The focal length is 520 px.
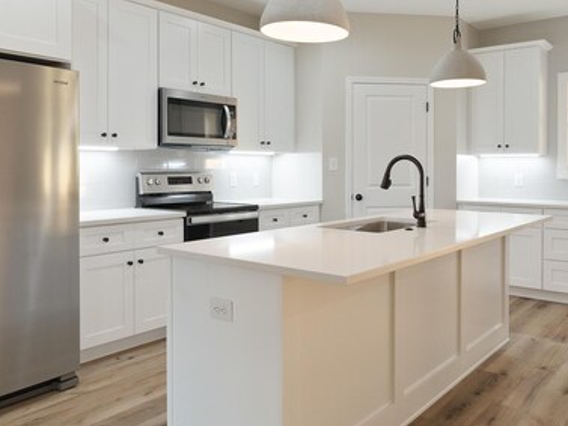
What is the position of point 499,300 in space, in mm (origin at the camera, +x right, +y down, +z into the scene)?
(1473, 592, 3546)

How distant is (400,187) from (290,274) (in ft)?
11.5

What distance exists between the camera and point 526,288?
4.83 meters

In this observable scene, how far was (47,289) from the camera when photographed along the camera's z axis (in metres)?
2.89

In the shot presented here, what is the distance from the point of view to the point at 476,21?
17.0 feet

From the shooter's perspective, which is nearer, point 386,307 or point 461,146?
point 386,307

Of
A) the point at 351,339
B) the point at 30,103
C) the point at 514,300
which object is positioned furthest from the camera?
the point at 514,300

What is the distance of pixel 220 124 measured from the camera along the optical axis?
4328mm

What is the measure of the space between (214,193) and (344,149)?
130 cm

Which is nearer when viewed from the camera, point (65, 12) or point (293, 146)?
point (65, 12)

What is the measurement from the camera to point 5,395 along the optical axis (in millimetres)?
2830

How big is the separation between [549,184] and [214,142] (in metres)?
3.35

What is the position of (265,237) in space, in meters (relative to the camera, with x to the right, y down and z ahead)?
(-0.08, 0.11, 2.42)

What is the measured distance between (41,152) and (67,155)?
148mm

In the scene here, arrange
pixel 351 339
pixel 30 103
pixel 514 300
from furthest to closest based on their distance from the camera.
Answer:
1. pixel 514 300
2. pixel 30 103
3. pixel 351 339

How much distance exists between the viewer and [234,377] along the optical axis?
6.53 ft

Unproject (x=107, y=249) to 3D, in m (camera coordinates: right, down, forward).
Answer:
(-1.10, 0.22, 3.36)

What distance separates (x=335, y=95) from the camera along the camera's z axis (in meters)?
4.93

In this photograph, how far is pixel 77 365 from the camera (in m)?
3.06

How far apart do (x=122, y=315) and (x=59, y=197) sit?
3.16 ft

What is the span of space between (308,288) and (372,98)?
3.42 m

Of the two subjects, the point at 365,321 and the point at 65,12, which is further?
the point at 65,12

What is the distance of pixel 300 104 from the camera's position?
5109 mm
